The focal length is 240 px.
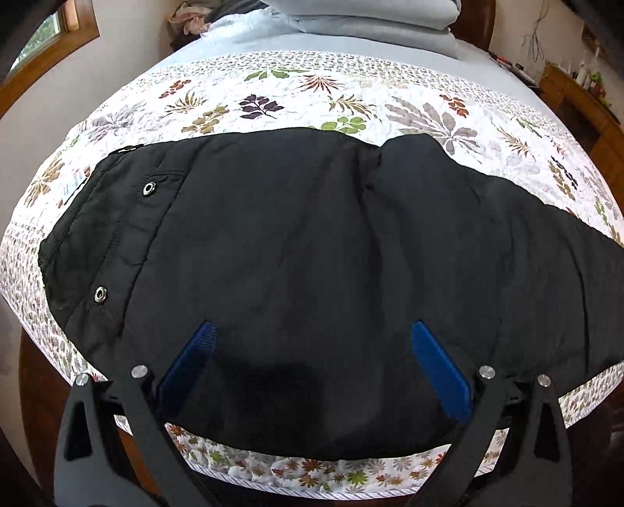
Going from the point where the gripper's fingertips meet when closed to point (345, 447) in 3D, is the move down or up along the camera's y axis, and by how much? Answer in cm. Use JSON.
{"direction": "down", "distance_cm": 5.7}

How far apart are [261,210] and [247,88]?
1.082 ft

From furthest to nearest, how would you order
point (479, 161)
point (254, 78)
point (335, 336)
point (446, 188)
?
point (254, 78)
point (479, 161)
point (446, 188)
point (335, 336)

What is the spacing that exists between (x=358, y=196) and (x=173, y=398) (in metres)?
0.140

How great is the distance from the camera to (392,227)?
137mm

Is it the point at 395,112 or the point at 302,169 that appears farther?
the point at 395,112

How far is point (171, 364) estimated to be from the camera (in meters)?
0.070

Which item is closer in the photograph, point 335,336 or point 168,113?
point 335,336

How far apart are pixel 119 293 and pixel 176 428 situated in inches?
3.92

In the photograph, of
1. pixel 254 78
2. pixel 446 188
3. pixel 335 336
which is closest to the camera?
pixel 335 336

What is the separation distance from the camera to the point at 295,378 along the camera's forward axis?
101 mm

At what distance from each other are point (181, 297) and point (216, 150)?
0.102 meters

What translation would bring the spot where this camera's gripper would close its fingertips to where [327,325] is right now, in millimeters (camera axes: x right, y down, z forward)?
(7, -3, -18)

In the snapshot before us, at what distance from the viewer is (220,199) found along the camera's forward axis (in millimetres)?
130

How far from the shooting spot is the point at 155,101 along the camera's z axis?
312 mm

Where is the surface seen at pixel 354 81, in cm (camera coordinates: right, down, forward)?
(7.3, -31.4, 33.5)

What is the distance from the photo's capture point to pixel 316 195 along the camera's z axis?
135 mm

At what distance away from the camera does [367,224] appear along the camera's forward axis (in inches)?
5.35

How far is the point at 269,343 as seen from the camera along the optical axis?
0.107m

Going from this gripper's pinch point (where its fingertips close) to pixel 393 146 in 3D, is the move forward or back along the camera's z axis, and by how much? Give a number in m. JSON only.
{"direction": "forward", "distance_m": 0.039}

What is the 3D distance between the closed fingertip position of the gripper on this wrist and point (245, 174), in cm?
9.6

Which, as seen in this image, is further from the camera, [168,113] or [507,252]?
[168,113]

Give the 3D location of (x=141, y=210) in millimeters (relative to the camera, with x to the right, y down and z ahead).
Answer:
(-113, -32, 127)

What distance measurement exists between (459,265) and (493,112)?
1.503ft

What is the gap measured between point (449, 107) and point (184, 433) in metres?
0.545

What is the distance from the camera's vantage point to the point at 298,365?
10.4 cm

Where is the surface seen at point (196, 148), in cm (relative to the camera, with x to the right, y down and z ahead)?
(-8.5, -8.0, 14.6)
